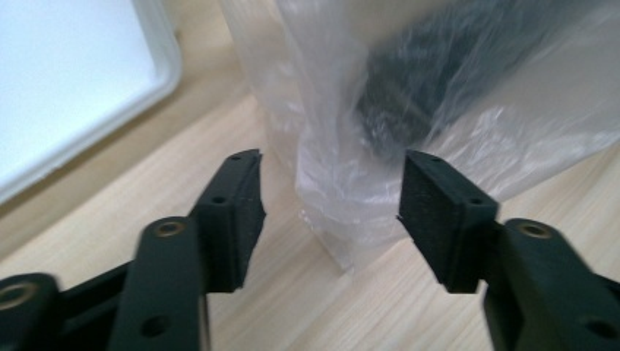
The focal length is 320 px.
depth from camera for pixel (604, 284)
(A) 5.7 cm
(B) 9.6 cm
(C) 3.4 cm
(A)
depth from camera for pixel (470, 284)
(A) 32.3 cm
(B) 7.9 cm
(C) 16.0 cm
(B)
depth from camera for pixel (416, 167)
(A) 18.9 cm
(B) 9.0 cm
(B)
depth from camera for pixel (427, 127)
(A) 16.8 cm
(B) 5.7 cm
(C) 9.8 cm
(A)
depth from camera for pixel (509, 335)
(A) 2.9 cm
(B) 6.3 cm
(B)
